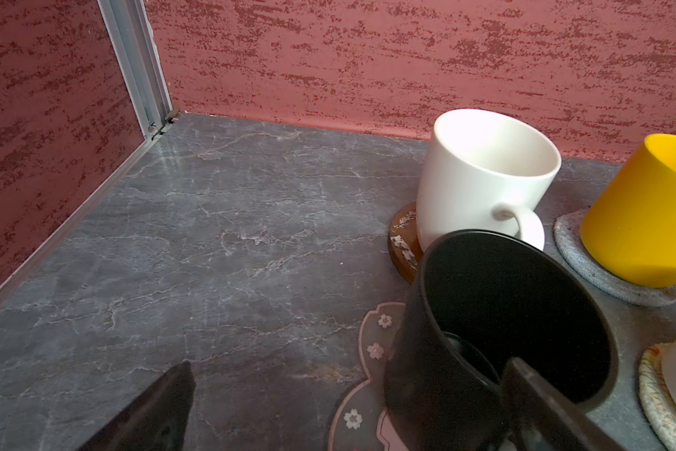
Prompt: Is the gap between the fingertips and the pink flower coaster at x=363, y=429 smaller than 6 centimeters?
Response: No

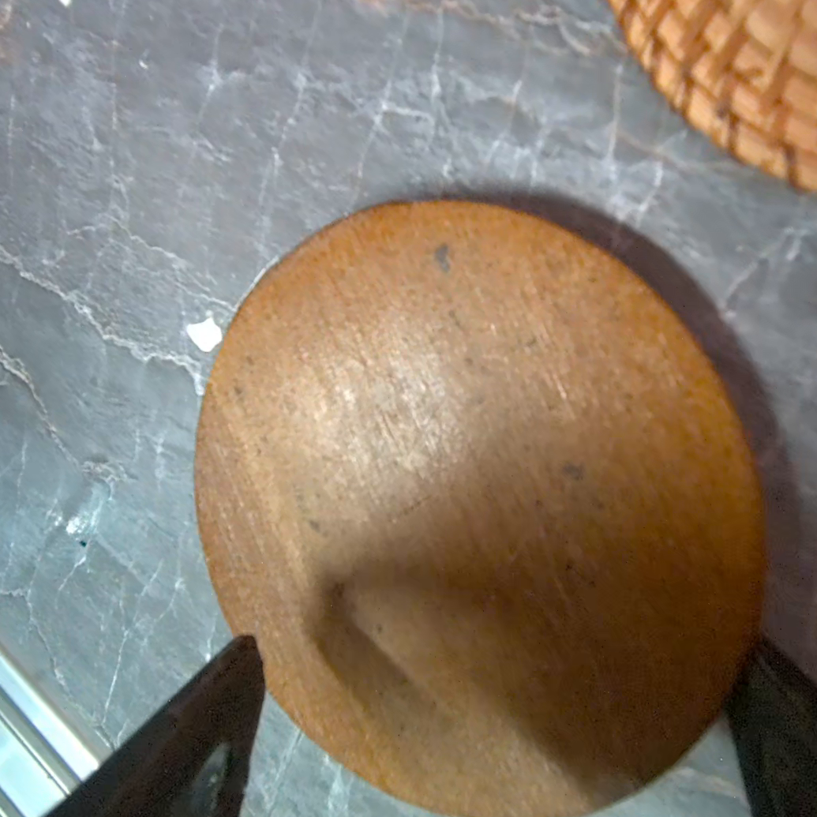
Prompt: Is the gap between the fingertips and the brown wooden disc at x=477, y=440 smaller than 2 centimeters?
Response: No

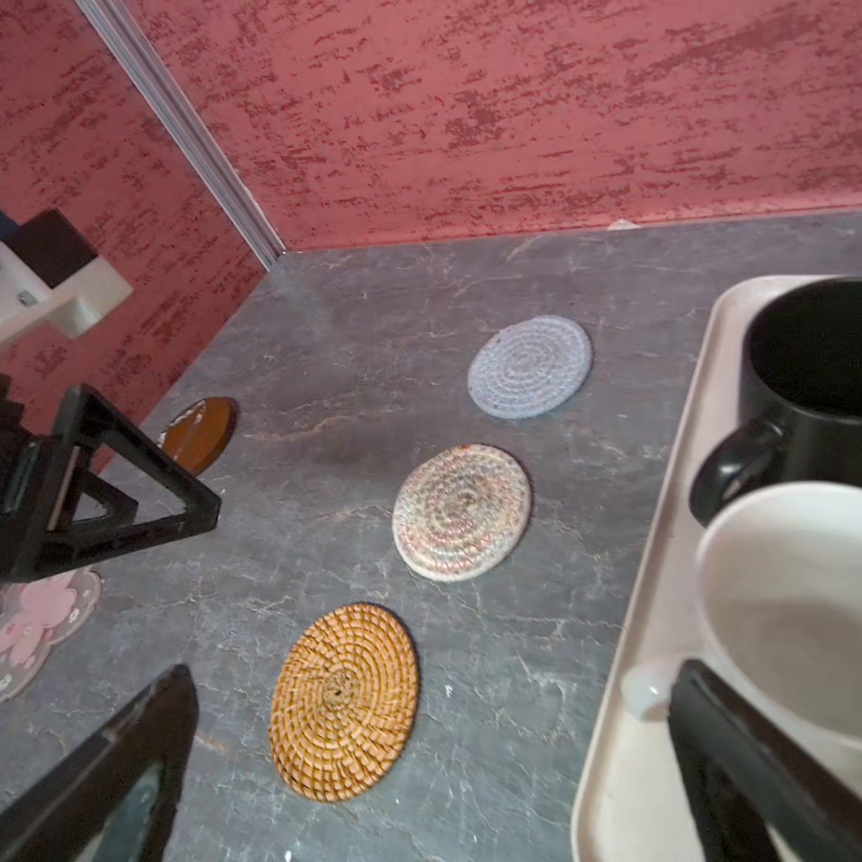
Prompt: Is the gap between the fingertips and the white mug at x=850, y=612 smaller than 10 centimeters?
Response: No

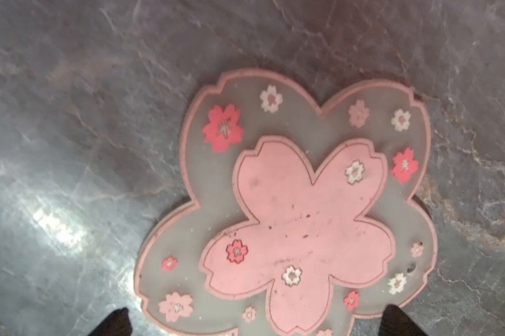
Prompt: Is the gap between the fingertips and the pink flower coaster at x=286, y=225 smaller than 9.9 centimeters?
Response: Yes

